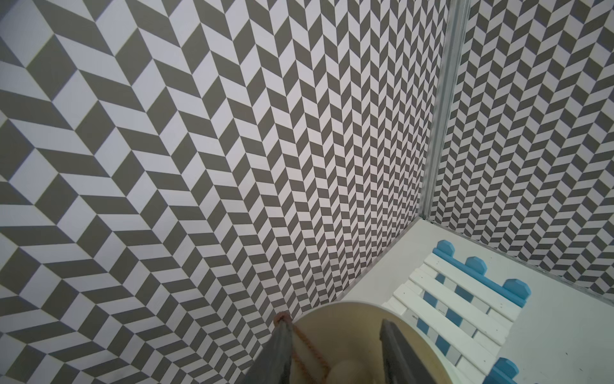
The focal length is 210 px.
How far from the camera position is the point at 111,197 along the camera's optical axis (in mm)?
190

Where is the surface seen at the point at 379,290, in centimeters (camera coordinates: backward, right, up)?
(-55.6, 13.7, -20.2)

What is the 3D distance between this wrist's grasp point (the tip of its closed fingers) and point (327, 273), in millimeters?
402

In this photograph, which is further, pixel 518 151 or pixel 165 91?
pixel 518 151

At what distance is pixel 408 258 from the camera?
62.4cm

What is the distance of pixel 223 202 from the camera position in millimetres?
262

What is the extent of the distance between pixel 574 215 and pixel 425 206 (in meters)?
0.33

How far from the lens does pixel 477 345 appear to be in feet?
0.66

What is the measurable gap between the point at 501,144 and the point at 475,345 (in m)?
0.52

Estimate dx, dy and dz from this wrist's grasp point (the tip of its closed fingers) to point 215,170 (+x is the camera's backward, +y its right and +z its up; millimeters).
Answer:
(-146, -125, 88)

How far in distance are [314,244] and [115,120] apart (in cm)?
31.6

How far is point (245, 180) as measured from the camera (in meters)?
0.27

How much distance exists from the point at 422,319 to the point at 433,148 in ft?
1.68

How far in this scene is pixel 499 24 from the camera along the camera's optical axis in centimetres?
43.4

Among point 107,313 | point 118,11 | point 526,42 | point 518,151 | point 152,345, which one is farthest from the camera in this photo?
point 518,151

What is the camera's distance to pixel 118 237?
0.20m

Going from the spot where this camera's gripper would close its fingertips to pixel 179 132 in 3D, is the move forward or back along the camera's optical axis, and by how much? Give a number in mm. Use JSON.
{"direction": "forward", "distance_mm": 110}

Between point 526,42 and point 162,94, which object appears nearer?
point 162,94

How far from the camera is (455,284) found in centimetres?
25.9

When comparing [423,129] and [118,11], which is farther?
[423,129]

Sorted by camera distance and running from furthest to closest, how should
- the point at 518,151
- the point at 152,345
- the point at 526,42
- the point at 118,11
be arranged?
the point at 518,151, the point at 526,42, the point at 152,345, the point at 118,11

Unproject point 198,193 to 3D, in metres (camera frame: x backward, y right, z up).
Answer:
(-0.238, -0.142, 0.013)

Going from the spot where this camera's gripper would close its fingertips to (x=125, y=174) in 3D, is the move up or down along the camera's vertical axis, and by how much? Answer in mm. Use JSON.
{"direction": "up", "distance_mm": 76}

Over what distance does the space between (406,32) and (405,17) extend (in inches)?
0.85

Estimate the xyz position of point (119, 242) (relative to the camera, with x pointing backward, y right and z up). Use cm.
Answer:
(-20.6, -19.9, -3.3)

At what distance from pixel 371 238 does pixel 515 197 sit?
0.39 meters

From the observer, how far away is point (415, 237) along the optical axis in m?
0.68
